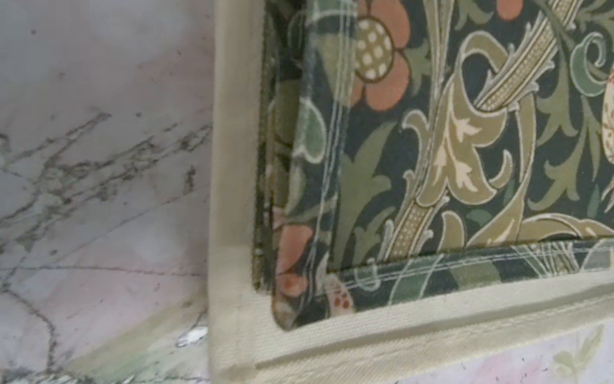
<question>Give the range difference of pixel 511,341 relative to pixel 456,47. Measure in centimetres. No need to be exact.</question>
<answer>4 cm</answer>
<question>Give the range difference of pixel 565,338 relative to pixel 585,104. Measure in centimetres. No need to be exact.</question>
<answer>6 cm</answer>
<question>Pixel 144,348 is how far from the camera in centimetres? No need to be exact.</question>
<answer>15 cm</answer>
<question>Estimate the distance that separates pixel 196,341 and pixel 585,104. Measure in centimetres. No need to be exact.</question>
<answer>15 cm</answer>
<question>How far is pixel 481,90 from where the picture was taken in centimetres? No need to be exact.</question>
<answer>13 cm</answer>
